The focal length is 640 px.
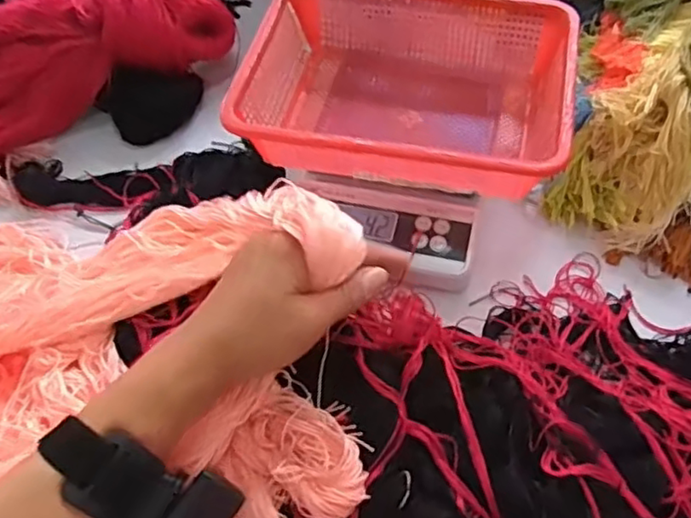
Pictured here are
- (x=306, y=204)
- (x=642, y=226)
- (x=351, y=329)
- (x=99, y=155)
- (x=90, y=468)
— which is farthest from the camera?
(x=99, y=155)

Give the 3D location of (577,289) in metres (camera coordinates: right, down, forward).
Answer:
(0.180, 0.023, 0.478)

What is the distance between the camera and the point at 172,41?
587mm

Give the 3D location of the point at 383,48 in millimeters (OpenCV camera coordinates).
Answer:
(36, -191, 571)

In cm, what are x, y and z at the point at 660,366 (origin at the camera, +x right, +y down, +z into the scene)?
(21.9, 7.4, 42.3)

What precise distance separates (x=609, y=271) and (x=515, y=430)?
0.553ft

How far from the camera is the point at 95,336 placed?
44.1 cm

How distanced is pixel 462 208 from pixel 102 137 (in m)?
0.333

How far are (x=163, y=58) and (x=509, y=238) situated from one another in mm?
349

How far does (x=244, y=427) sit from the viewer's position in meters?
0.403

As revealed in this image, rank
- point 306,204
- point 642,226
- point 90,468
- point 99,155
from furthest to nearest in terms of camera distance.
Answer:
point 99,155 → point 642,226 → point 306,204 → point 90,468

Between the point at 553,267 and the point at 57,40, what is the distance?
0.456 m

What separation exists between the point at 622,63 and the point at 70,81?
18.80 inches

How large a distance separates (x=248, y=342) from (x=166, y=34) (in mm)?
353

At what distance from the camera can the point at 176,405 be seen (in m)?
0.333

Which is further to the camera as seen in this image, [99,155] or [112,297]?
[99,155]

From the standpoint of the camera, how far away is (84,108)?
1.948 feet

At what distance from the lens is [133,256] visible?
460 millimetres

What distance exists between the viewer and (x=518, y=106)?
21.42 inches

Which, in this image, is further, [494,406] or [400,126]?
[400,126]

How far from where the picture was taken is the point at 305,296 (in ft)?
1.175

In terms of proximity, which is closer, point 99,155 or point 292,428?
point 292,428

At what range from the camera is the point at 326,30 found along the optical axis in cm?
57.3
